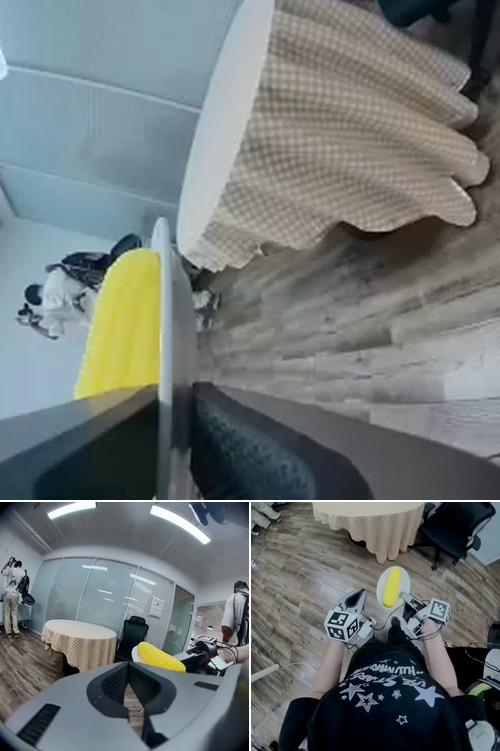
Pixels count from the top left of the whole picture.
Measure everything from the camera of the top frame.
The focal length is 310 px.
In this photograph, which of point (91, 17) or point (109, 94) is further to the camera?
point (109, 94)

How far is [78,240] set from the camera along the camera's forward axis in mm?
3200

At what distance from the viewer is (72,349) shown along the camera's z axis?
287.1 cm

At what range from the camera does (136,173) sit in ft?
7.34

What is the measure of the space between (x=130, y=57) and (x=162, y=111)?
1.285 feet

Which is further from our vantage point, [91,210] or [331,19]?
[91,210]

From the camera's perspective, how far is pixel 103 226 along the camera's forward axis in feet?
9.98

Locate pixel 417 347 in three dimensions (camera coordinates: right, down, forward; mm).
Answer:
(534, 305, 949)

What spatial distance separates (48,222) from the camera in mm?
3008

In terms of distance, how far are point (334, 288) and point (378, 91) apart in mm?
894

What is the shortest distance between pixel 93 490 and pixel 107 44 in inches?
69.83

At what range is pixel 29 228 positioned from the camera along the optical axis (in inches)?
118.89

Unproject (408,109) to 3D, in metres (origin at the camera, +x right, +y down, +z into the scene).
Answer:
(0.398, -0.330, 0.703)

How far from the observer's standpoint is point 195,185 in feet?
3.64

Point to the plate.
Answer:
[167,328]

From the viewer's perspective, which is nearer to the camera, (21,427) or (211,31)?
(21,427)

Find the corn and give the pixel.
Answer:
(111, 328)

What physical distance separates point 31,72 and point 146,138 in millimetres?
844

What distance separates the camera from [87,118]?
1.71m
